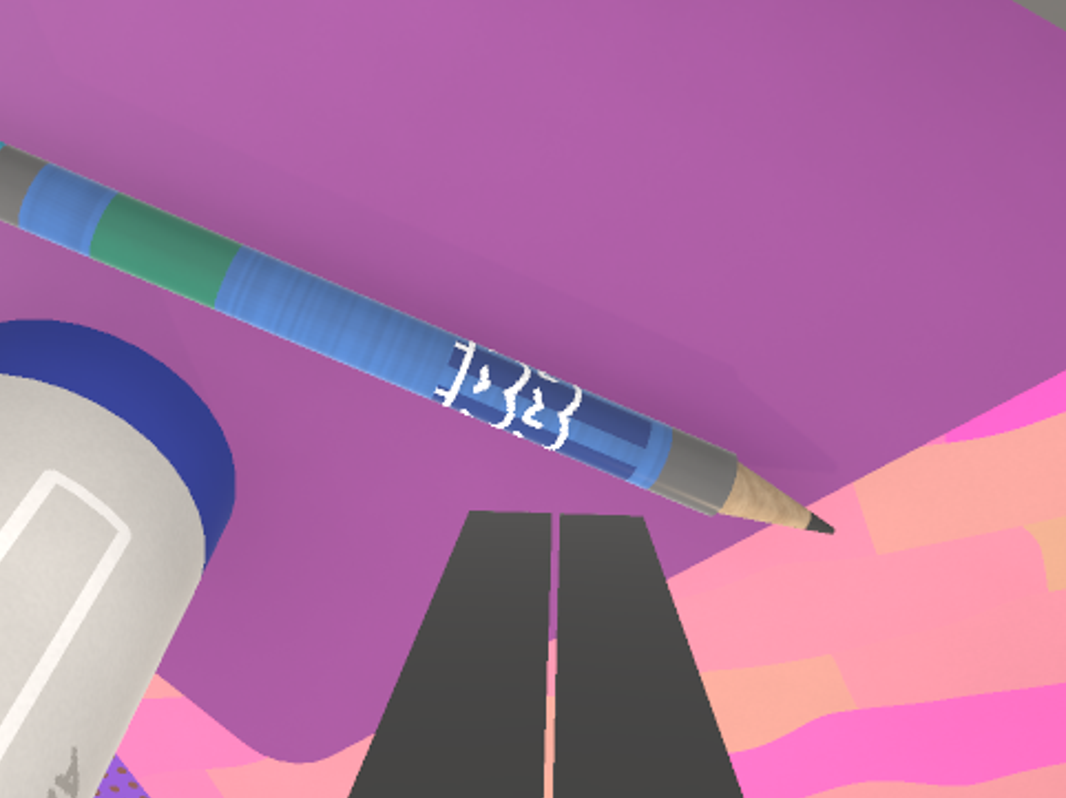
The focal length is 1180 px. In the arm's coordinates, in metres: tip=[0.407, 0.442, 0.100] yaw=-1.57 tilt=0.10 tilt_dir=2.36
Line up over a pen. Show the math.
Pen: at (324, 317)
Going straight down, the gripper lands at: (599, 197)
Error right in the picture ~ -0.037 m
Error up in the picture ~ -0.016 m
Picture right, in the arm's axes = (cos(yaw), sin(yaw)) = (cos(-1.57), sin(-1.57)) = (0.001, -1.000)
Picture up, in the arm's axes = (-sin(yaw), cos(yaw)) = (1.000, 0.001)
Move = error right * picture right + error up * picture up = -0.037 * (0.001, -1.000) + (-0.016) * (1.000, 0.001) = (-0.016, 0.037) m
Target = tip + move = (0.407, 0.442) + (-0.016, 0.037) = (0.391, 0.479) m
Distance to move = sqrt((-0.016)**2 + 0.037**2) = 0.040 m
Lined up before moving (within 0.02 m)? 0.040 >= 0.02, so no
